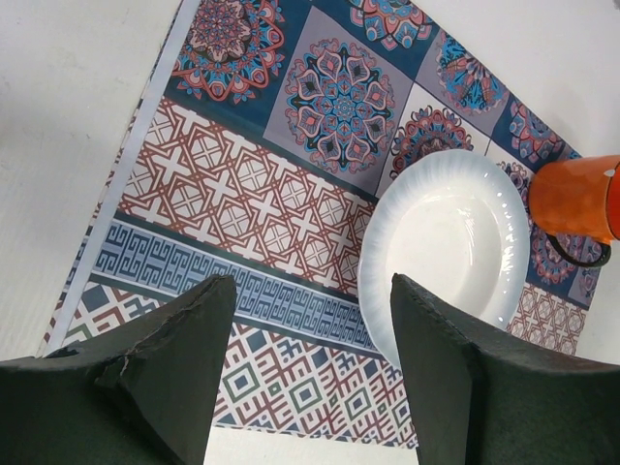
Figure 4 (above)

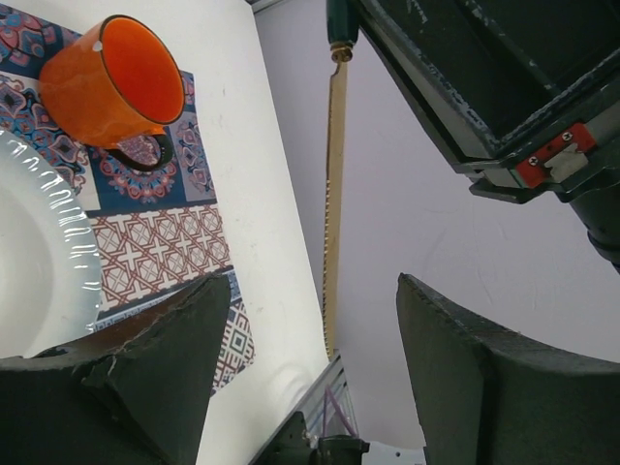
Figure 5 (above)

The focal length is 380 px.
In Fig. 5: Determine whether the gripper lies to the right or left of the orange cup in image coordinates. right
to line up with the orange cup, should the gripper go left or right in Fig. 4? right
